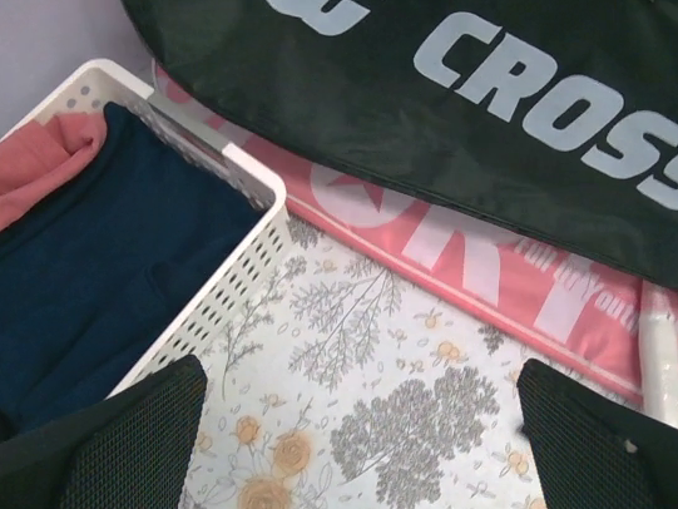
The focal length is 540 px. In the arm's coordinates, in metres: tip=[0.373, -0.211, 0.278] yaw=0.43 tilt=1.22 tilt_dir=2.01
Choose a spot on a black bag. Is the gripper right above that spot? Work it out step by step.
Black bag: pixel (613, 120)
Spot straight below the gripper: (380, 446)
Error right in the picture: about 0.158 m
Error up in the picture: about 0.197 m
Picture right, in the arm's axes = (cos(yaw), sin(yaw)) = (cos(0.43), sin(0.43)) = (0.909, 0.417)
Picture up, in the arm's axes = (-sin(yaw), cos(yaw)) = (-0.417, 0.909)
Move = error right * picture right + error up * picture up = 0.158 * (0.909, 0.417) + 0.197 * (-0.417, 0.909) = (0.061, 0.245) m
Target = tip + move = (0.373, -0.211) + (0.061, 0.245) = (0.434, 0.034) m
Length of the move = sqrt(0.061^2 + 0.245^2) = 0.252 m
Lined up (within 0.02 m)? 0.252 >= 0.02, so no
